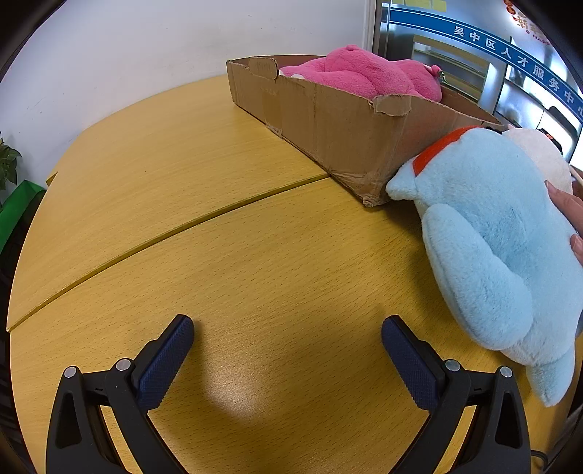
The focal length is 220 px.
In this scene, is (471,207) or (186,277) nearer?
(471,207)

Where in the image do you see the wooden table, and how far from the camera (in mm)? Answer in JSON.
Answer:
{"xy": [182, 182], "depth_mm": 187}

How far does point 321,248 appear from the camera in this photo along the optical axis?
0.476 ft

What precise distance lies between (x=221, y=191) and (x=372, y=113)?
0.130 meters

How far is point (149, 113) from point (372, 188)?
0.523 m

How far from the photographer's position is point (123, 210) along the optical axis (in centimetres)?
16.9

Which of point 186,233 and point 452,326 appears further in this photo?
point 186,233

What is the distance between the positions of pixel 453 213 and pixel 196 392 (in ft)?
0.531

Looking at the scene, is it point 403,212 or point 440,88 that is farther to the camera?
point 440,88

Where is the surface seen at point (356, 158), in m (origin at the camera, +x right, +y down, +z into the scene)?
(0.049, -0.067, 0.146)

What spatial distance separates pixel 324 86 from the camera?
5.04 inches

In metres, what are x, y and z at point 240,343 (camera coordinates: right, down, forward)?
(-0.025, 0.048, 0.109)

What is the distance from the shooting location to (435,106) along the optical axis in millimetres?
96

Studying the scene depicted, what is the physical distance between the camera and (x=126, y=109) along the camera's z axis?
48.1 centimetres

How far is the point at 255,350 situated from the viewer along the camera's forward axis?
0.350 ft

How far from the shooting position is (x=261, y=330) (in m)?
0.113

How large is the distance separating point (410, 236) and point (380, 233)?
25 mm

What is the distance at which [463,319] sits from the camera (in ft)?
0.252
